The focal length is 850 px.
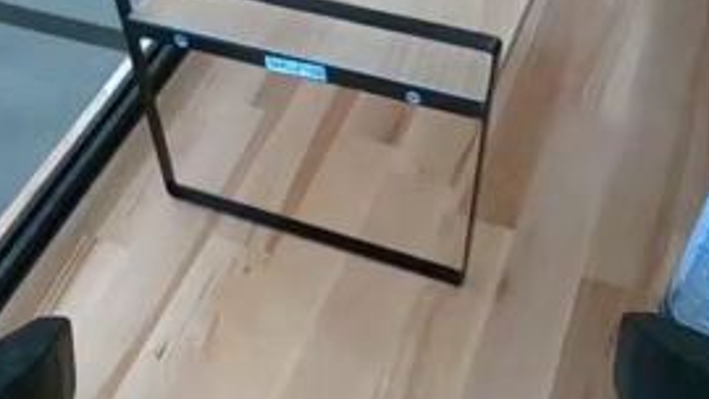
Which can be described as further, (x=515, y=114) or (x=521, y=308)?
(x=515, y=114)

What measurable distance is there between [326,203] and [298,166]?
38 mm

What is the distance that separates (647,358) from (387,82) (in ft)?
1.05

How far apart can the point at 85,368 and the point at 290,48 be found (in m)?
0.22

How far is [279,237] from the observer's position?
53.5 cm

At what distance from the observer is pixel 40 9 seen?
2.11 meters

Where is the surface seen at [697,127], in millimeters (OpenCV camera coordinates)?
(227, -48, 592)

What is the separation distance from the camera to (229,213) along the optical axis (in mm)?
547

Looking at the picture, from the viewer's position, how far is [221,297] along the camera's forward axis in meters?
0.51

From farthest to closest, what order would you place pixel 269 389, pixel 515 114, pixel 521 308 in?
pixel 515 114 → pixel 521 308 → pixel 269 389

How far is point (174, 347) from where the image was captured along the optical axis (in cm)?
48.3

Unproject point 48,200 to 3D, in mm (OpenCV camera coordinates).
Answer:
(-201, 1, 541)

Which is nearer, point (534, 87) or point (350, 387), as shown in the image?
point (350, 387)

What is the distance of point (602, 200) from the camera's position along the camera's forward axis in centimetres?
55.1

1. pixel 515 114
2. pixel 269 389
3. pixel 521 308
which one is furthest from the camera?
pixel 515 114

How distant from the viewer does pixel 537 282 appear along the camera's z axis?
1.681 feet

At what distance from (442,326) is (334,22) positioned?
0.18 meters

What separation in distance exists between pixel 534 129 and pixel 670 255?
126mm

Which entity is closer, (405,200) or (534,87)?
(405,200)

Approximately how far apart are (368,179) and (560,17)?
222mm

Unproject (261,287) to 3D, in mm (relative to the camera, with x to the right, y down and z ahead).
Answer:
(-57, 53, 511)

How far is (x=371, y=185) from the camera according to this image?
22.13 inches

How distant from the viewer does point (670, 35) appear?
65.3 centimetres
